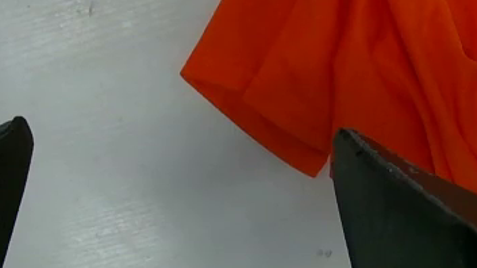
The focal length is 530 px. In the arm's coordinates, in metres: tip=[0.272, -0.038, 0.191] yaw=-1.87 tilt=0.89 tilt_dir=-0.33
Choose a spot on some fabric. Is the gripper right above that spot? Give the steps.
Fabric: at (433, 2)
Spot straight below the gripper: (179, 105)
Error right in the image ≈ 0.140 m
Error up in the image ≈ 0.061 m
Image right, in the arm's axes = (cos(yaw), sin(yaw)) = (cos(-1.87), sin(-1.87)) = (-0.295, -0.956)
Image up, in the arm's axes = (-sin(yaw), cos(yaw)) = (0.956, -0.295)
Move = error right * image right + error up * image up = 0.140 * (-0.295, -0.956) + 0.061 * (0.956, -0.295) = (0.017, -0.152) m
New position = tip + move = (0.272, -0.038) + (0.017, -0.152) = (0.289, -0.190) m
Distance to move = sqrt(0.017^2 + (-0.152)^2) = 0.153 m
Lined up (within 0.02 m)? 0.153 >= 0.02, so no
